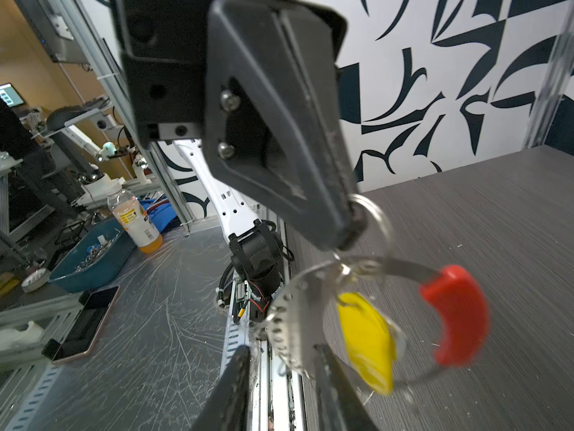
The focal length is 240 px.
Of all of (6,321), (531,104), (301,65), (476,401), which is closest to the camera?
(301,65)

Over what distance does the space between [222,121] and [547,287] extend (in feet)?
1.739

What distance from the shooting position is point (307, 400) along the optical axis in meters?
0.332

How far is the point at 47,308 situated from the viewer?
1.900 ft

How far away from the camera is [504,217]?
0.497m

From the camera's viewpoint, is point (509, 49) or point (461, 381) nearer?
point (461, 381)

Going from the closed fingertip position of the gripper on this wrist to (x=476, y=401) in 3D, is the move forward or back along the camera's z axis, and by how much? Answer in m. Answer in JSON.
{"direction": "forward", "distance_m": 0.199}

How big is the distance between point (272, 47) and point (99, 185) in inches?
48.93

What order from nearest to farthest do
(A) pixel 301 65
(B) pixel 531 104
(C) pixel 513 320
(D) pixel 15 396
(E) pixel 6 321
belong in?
(A) pixel 301 65 < (C) pixel 513 320 < (D) pixel 15 396 < (E) pixel 6 321 < (B) pixel 531 104

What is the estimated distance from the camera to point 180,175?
68.8cm

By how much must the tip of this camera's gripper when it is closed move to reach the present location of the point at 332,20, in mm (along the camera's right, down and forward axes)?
(25, -141, 26)

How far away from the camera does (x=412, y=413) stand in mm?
298

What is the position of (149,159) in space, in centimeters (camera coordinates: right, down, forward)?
(-35.9, -13.7, 62.5)

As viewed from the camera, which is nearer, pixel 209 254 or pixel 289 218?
pixel 289 218

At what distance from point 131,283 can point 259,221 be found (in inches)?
16.46

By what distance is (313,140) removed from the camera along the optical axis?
0.073 metres

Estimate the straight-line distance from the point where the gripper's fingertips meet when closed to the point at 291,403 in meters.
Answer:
0.309

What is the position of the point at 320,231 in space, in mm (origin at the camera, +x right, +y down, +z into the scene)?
(10, 5, 76)

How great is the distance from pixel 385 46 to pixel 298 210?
0.636 m

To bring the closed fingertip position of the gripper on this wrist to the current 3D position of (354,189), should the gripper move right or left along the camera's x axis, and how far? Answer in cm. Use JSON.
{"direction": "right", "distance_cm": 2.2}

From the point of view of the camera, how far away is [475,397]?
0.973ft

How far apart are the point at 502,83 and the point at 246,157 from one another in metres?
0.814

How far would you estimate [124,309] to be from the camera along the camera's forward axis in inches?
21.12

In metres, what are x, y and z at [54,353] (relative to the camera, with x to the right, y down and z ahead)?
(-0.470, 0.261, 0.477)

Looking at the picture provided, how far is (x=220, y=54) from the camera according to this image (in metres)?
0.081

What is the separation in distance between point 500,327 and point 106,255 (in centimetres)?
80.6

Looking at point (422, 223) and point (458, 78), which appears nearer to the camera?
point (422, 223)
